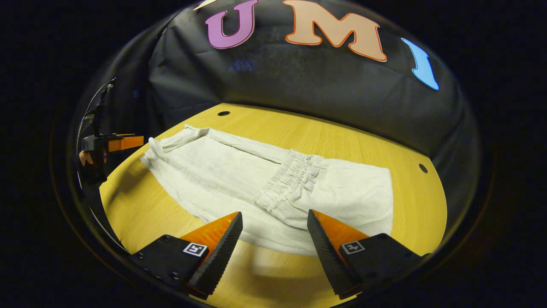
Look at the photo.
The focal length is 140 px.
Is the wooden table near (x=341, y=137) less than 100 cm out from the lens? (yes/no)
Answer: yes
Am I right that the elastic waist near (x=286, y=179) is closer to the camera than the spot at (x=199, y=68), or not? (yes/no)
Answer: yes
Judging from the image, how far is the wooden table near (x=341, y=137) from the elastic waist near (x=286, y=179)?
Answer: 328 mm
